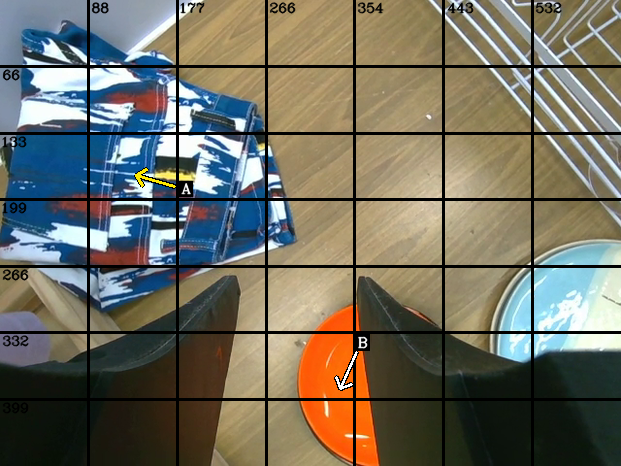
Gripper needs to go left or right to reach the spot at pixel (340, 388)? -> right
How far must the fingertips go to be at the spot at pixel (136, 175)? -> around 30.5 cm
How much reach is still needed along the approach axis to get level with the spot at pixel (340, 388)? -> around 4.2 cm
